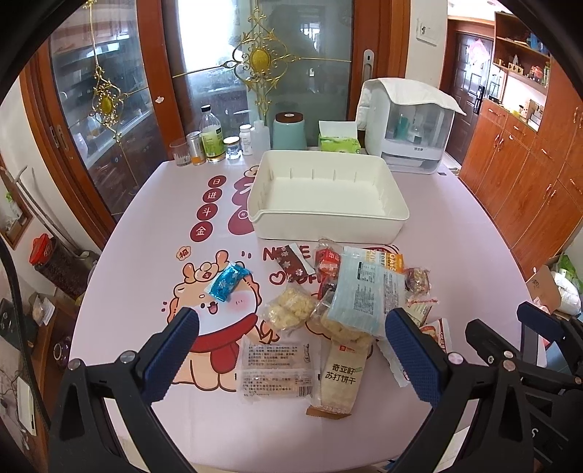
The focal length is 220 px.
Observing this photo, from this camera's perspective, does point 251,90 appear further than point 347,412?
Yes

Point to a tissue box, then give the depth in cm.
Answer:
[339,140], 63.6 cm

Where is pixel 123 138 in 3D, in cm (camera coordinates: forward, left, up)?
(68.0, 71.5, 46.6)

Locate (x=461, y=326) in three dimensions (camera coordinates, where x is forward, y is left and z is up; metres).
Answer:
(0.317, -0.332, -0.155)

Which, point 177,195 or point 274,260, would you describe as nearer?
point 274,260

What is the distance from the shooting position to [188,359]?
30.6cm

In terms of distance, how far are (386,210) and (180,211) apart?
51.8cm

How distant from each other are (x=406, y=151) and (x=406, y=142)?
0.027 metres

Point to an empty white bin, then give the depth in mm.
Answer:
(324,192), 564 mm

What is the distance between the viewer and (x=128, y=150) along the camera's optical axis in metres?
0.735

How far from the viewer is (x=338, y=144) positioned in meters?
0.633

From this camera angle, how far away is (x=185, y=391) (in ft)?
0.886

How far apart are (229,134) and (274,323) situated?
2.224 feet

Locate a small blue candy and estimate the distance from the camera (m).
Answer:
(227,282), 0.376 m

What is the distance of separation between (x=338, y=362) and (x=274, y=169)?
19.50 inches

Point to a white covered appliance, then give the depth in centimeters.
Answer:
(409,127), 52.7 centimeters

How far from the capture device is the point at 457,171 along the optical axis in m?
1.984

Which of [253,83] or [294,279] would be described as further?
[253,83]

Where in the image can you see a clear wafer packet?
(274, 370)

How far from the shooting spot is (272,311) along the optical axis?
1.117ft

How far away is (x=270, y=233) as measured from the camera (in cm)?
44.7

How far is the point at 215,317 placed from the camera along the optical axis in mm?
357

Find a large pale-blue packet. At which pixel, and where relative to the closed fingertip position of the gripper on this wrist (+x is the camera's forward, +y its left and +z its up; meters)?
(366,292), offset (0.186, -0.115, -0.034)
